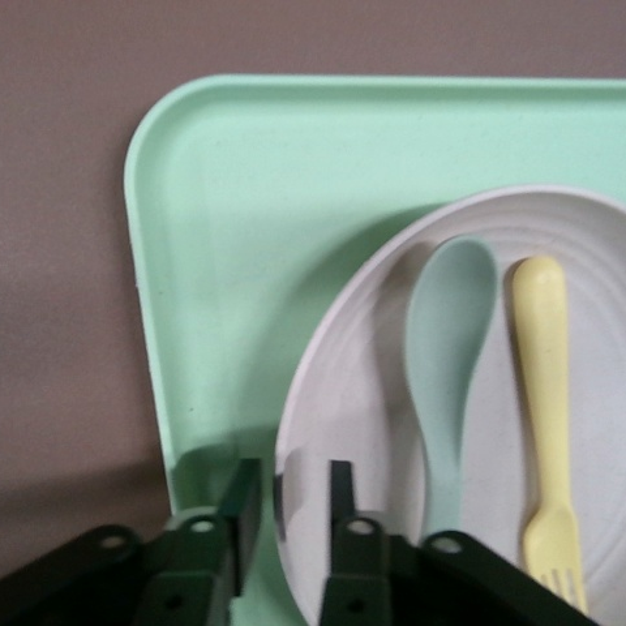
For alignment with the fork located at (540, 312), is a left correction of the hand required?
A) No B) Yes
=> A)
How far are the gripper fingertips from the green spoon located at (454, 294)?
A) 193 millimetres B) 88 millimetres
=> B)
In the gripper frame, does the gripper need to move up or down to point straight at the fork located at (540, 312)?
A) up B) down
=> A)
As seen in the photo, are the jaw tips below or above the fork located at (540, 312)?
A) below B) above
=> A)
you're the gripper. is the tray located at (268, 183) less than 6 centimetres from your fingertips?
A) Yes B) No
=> B)
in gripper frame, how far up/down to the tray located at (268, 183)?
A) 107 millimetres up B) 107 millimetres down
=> A)
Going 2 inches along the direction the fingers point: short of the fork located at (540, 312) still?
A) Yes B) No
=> B)
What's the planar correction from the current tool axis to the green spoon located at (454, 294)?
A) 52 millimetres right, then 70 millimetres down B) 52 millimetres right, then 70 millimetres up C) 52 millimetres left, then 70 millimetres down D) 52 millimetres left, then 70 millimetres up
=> B)
